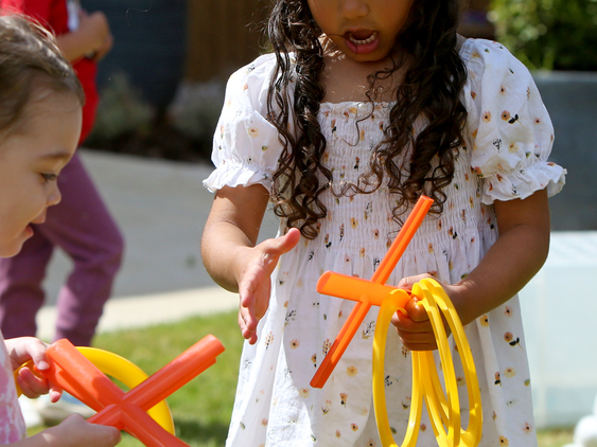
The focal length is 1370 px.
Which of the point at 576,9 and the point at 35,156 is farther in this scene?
the point at 576,9

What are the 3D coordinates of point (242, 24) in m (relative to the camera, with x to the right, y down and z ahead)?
(-0.45, -1.59, 10.92)

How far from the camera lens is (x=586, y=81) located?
650 centimetres

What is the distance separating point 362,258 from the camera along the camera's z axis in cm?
232

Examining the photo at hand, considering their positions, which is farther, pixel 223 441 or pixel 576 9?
pixel 576 9

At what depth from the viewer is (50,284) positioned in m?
5.94

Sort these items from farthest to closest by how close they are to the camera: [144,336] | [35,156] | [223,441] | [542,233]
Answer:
[144,336] → [223,441] → [542,233] → [35,156]

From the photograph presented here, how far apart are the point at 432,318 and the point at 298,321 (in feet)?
1.37

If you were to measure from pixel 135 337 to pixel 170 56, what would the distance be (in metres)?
5.47

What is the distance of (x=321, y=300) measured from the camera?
2.35 metres

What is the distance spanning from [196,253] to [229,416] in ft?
7.50

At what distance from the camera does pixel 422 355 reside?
6.90 ft

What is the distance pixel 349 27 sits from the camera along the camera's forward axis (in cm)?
221

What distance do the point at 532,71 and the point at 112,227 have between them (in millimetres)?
3043

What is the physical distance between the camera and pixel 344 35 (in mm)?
2239

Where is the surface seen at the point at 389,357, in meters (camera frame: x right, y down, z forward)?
(0.16, 0.23, 2.37)

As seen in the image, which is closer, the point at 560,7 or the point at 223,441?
the point at 223,441

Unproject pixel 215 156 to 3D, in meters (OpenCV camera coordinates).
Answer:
(-0.14, -0.12, 2.37)

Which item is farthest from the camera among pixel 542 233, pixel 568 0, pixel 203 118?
pixel 203 118

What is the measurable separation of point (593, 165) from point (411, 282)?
4.69 meters

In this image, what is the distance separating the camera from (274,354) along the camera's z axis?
2387mm

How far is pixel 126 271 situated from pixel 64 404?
181 centimetres

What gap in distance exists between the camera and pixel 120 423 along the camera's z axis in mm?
1766
